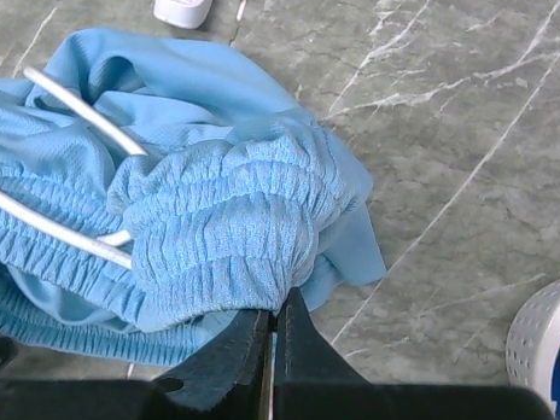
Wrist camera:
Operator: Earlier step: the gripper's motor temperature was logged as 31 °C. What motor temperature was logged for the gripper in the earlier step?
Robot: The logged motor temperature was 31 °C.
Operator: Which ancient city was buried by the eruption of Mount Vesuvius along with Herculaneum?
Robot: Pompeii
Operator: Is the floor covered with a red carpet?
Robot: No, the floor is a grey surface with pale, marble-like veins.
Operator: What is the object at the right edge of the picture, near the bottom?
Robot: It is a white container with small holes in its side, only partly in view.
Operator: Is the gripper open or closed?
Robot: The gripper is closed, with its tips together at the fabric.
Operator: Distance of the point at [226, 223] from the lens? Roughly is fine.
Robot: 6 inches
